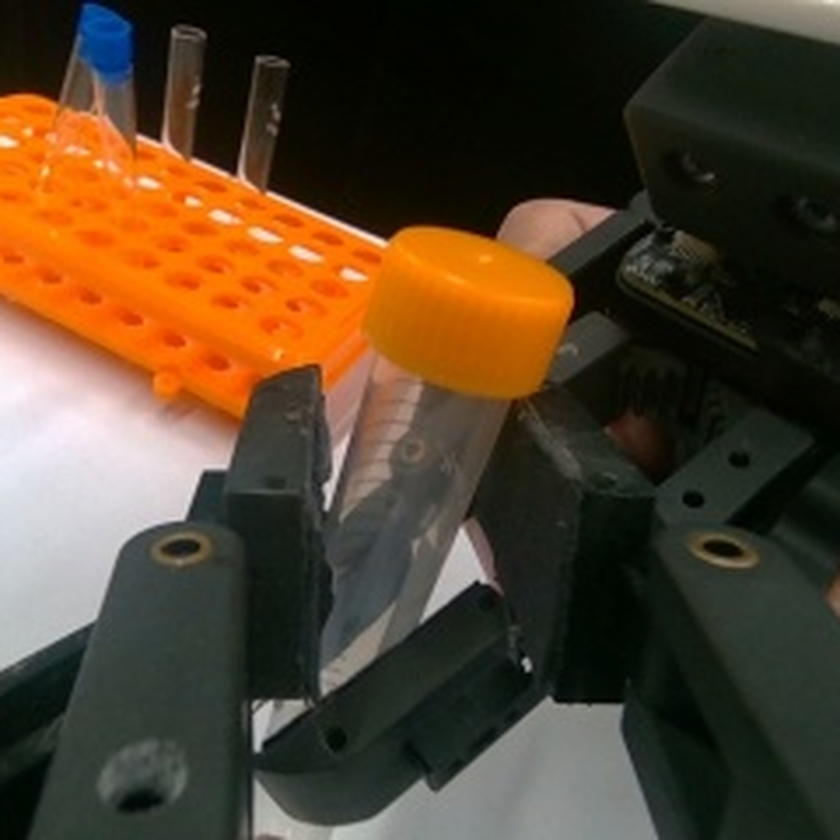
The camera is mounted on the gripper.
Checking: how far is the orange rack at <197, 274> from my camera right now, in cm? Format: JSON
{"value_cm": 31.1}
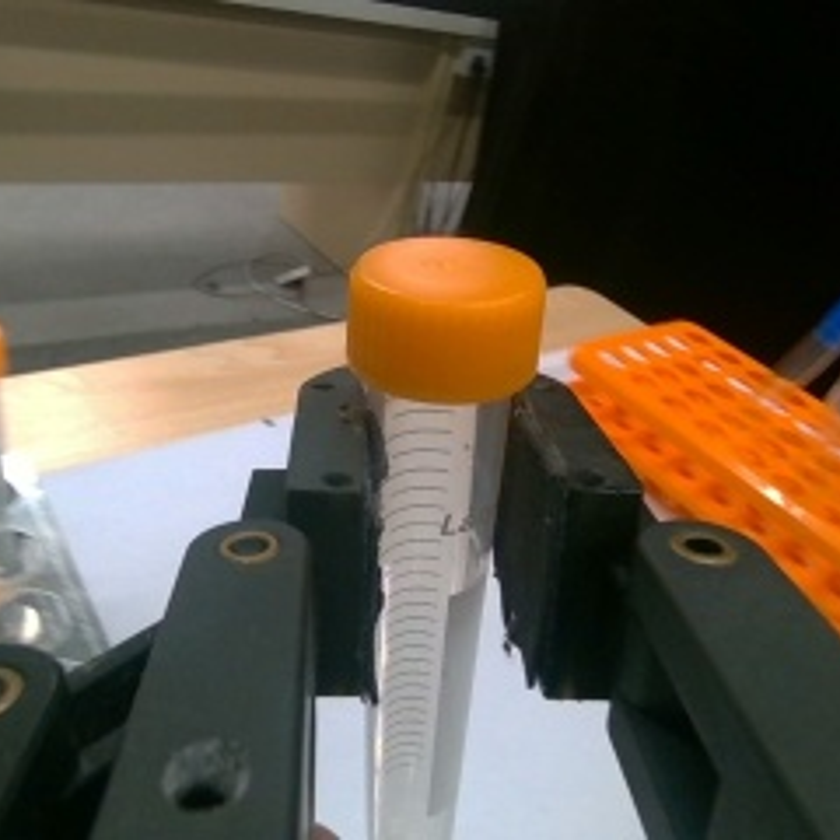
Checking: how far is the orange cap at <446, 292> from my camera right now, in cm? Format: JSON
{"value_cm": 8.5}
